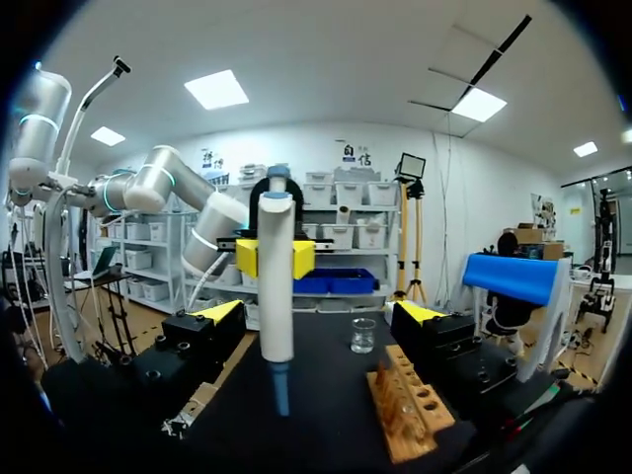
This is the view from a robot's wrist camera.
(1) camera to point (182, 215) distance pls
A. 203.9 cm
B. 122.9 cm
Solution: A.
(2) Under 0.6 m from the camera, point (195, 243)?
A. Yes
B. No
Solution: A.
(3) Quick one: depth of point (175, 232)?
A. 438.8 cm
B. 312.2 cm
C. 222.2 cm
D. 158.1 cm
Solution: C.
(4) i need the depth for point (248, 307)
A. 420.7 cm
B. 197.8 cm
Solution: B.
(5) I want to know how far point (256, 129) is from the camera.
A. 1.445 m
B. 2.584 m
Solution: B.
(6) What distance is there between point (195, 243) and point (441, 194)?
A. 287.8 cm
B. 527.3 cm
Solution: A.
